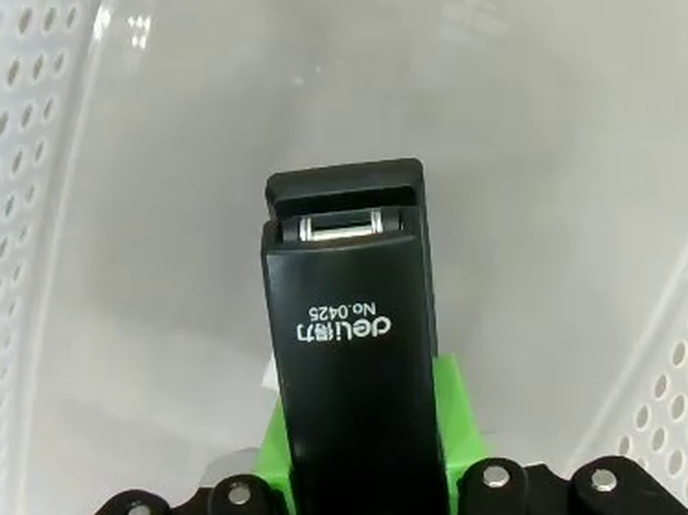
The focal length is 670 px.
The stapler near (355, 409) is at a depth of 11.4 centimeters.
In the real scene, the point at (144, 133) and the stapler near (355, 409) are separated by 9.9 centimeters, point to point.
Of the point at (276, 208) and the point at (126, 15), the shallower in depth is the point at (276, 208).
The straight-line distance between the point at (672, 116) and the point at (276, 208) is 12.3 centimeters.
